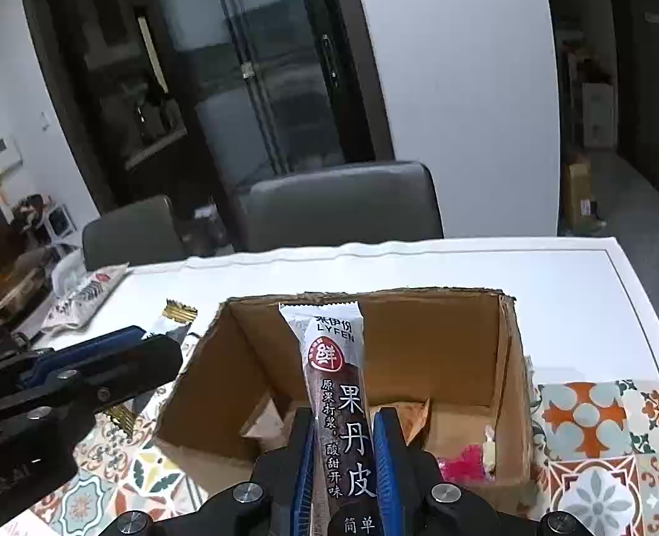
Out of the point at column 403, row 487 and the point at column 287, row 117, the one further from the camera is the point at column 287, row 117.
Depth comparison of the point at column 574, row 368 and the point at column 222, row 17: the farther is the point at column 222, row 17.
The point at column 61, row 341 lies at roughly 0.7 meters from the camera.
